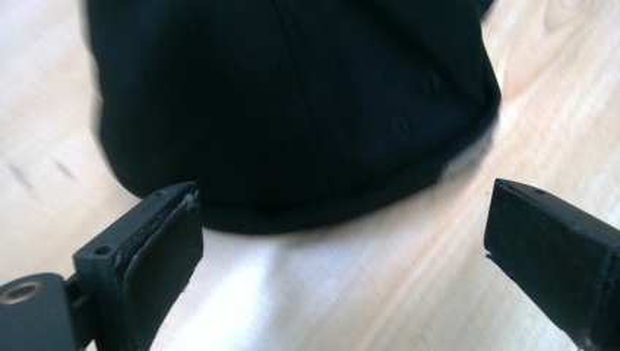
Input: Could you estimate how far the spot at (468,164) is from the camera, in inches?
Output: ~6.2 in
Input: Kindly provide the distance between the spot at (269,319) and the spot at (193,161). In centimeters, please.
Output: ~7.9 cm
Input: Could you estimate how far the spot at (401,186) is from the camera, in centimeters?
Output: ~13.9 cm
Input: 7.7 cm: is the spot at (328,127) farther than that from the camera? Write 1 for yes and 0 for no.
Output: 1
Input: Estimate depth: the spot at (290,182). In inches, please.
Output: ~5.3 in
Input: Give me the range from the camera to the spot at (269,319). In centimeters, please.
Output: ~14.5 cm
